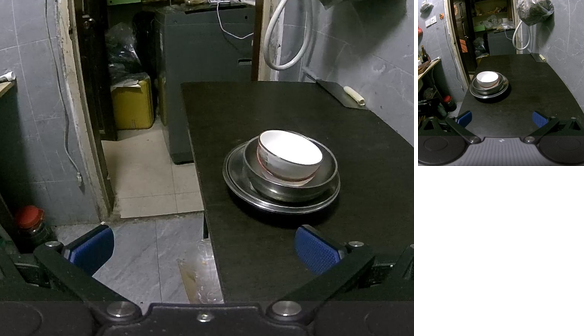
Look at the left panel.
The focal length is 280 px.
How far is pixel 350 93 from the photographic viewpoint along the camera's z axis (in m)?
0.688

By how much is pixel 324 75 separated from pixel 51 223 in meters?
1.347

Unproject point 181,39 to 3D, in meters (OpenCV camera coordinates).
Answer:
(-0.116, -0.597, 1.211)

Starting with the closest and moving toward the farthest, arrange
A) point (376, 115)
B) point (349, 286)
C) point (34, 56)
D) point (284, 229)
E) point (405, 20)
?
point (349, 286) < point (284, 229) < point (405, 20) < point (376, 115) < point (34, 56)

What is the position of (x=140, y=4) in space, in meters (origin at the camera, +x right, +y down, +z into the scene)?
(-0.485, -1.174, 1.758)

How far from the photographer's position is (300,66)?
0.958m

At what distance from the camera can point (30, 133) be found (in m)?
0.937

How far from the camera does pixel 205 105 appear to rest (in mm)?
613

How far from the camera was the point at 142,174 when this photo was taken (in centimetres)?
156.8

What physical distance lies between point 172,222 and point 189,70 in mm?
731

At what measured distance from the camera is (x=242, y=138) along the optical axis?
0.505 metres

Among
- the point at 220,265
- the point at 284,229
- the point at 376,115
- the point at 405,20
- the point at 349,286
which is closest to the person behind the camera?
the point at 349,286

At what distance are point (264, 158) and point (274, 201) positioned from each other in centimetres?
5.3

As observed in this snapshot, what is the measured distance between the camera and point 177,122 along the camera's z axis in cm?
149.2

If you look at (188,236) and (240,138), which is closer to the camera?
(240,138)

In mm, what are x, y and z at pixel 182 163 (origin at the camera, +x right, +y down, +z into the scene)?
(-140, -30, 1655)

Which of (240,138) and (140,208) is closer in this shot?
(240,138)

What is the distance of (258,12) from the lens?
0.942 metres

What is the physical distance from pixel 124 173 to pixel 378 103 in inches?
52.70

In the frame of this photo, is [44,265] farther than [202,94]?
No

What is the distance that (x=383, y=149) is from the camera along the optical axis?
1.607 feet

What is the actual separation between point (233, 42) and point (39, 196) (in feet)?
3.779

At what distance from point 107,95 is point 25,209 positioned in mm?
931
